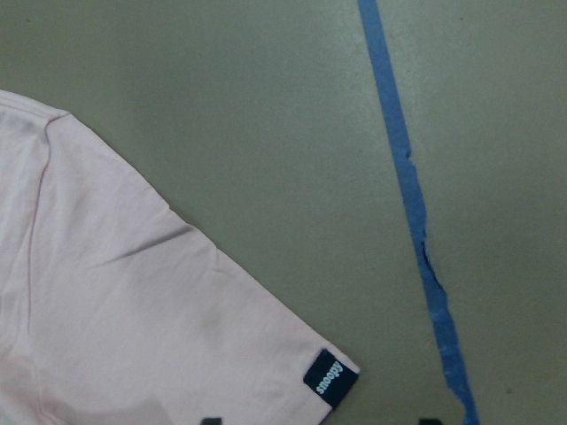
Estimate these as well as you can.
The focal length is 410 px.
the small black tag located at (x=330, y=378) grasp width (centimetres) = 2.1
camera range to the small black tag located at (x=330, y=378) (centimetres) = 20.1
